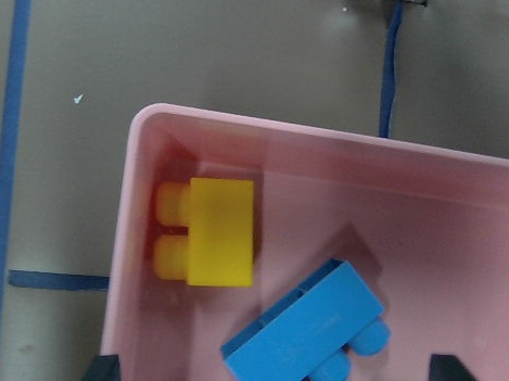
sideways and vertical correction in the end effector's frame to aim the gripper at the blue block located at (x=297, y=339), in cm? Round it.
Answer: Go 2 cm right and 5 cm down.
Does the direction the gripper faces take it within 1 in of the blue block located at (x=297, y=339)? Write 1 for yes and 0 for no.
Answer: 0
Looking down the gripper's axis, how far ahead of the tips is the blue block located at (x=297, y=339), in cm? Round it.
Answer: I'd say 13 cm.
